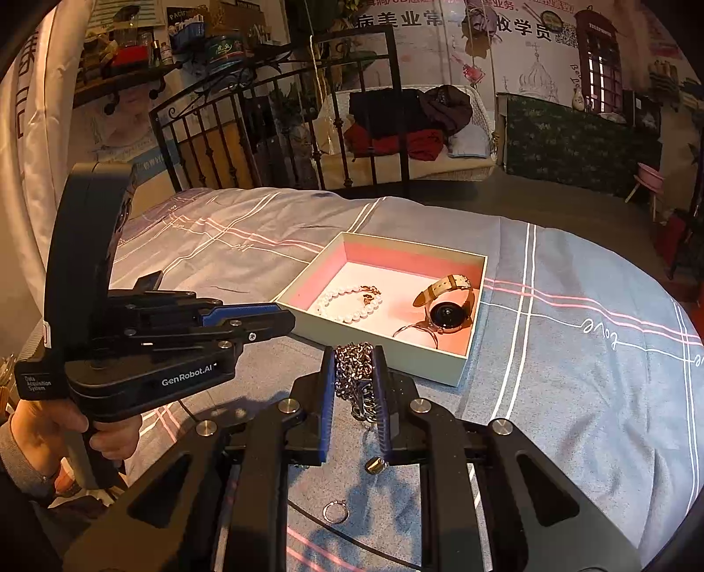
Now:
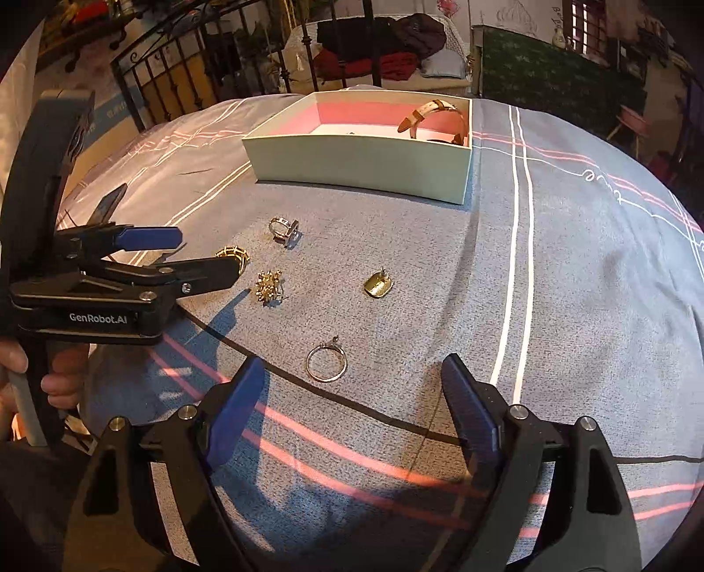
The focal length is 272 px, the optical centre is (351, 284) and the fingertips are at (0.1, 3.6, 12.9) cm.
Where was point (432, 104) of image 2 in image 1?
[446, 283]
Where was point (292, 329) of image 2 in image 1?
[315, 488]
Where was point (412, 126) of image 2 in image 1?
[427, 303]
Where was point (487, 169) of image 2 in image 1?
[489, 337]
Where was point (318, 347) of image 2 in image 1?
[332, 502]
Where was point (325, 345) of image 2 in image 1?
[336, 501]
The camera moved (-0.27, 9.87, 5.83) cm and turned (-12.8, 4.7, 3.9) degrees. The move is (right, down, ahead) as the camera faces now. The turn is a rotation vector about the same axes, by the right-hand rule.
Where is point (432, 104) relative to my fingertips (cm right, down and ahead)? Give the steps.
Same point in image 1: (446, 283)
Lens distortion: too large to triangulate
Depth by eye ≈ 20.0 cm
Right of the camera ≈ 7.4 cm
Down from the camera ≈ -16.3 cm
From the fingertips = (right, down, depth) - fingertips = (7.4, -16.3, 20.0) - (0.1, 3.6, 12.9) = (7.3, -19.9, 7.1) cm
Between the fingers? no
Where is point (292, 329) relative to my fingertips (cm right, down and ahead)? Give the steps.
Same point in image 1: (315, 488)
Lens distortion: too large to triangulate
Depth by eye ≈ 13.9 cm
Right of the camera = (x - centre x) · depth / focal length = (292 - 351) · 13.9 / 272 = -3.0 cm
Down from the camera = (y - centre y) · depth / focal length = (329 - 284) · 13.9 / 272 = 2.3 cm
From the fingertips = (right, down, depth) - fingertips = (-3.0, 2.3, 13.9) - (0.1, 3.6, 12.9) = (-3.1, -1.3, 1.0) cm
Between the fingers? maybe
